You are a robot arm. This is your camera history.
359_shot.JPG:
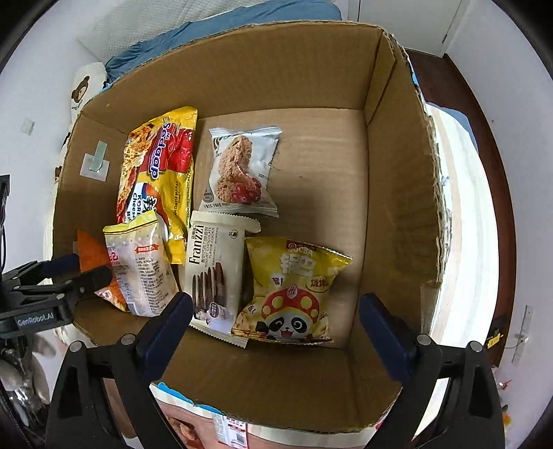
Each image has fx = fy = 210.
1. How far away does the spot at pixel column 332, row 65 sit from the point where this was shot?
12.4 cm
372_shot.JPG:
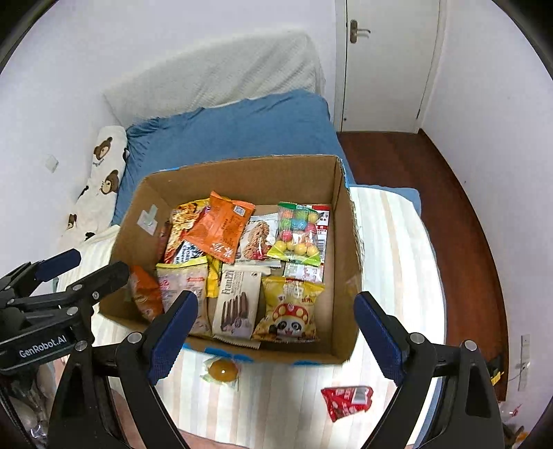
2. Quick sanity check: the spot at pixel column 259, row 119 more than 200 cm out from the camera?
no
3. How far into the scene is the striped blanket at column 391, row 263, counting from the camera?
28.5 cm
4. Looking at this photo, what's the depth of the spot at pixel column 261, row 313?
26.8 cm
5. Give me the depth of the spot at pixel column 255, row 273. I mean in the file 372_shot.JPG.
28.8 cm
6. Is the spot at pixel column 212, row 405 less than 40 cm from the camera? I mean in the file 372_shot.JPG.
yes
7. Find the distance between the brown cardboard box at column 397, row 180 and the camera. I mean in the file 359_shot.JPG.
11.5 cm
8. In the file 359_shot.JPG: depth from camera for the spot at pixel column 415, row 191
9.4 cm
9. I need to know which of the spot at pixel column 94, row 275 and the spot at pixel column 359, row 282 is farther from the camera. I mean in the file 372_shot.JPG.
the spot at pixel column 359, row 282
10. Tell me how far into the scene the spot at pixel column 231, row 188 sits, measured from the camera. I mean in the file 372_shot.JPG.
34.0 cm
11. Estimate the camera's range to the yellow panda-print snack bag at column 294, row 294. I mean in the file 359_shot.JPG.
15.6 cm
